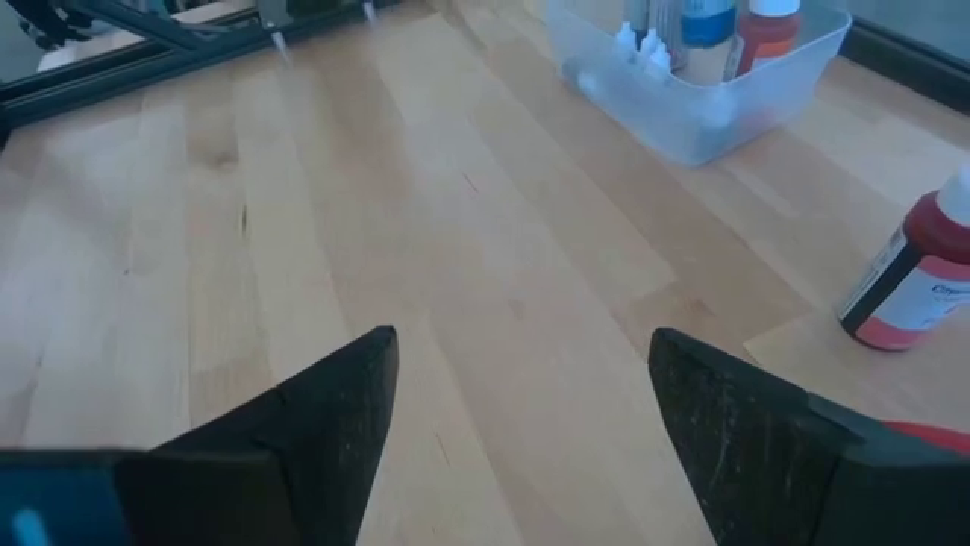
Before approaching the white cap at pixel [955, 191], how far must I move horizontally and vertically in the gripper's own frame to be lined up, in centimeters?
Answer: right 16.4 cm; up 2.0 cm
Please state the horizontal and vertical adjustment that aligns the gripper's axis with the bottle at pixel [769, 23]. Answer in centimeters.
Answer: right 16.3 cm; up 9.4 cm
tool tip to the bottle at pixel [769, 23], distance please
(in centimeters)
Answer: approximately 29.9 cm
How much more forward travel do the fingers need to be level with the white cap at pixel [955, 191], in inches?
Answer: approximately 3.2 in
